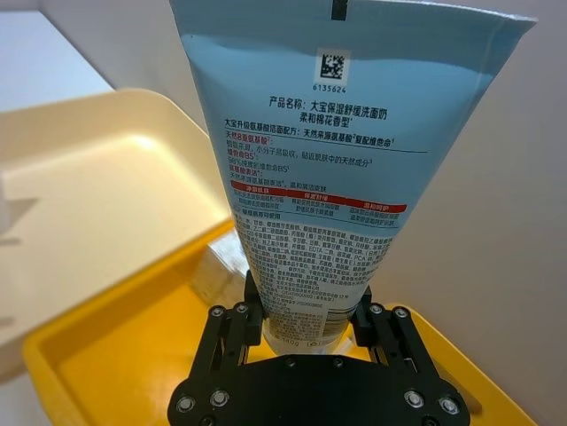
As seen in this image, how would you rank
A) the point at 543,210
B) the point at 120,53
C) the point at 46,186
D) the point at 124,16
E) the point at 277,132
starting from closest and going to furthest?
the point at 277,132
the point at 543,210
the point at 46,186
the point at 124,16
the point at 120,53

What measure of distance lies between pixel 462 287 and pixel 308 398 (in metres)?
0.25

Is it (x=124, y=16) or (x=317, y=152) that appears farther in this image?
(x=124, y=16)

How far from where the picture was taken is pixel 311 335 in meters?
0.15

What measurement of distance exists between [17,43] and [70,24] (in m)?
0.09

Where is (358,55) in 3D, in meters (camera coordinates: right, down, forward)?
(0.016, -0.033, 0.074)

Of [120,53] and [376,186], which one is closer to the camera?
[376,186]

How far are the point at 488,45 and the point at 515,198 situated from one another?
0.721 ft

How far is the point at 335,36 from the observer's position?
71 millimetres

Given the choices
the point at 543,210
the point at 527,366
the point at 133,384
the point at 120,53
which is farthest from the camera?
the point at 120,53

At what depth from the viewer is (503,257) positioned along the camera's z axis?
10.74 inches

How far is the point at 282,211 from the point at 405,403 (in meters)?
0.07

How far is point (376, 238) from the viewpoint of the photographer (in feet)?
0.36

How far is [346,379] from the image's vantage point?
115mm

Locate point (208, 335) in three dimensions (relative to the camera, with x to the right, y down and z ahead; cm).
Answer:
(-3.1, 4.9, 13.9)

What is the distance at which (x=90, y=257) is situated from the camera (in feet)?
1.28

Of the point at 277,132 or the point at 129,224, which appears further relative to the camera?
the point at 129,224

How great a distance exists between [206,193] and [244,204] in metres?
0.40

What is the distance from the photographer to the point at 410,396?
0.363 ft

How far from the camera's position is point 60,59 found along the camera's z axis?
1.923 ft

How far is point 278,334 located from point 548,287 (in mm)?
225

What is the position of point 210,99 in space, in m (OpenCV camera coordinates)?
(-0.018, -0.027, 0.083)

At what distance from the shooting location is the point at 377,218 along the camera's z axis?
10.5 centimetres
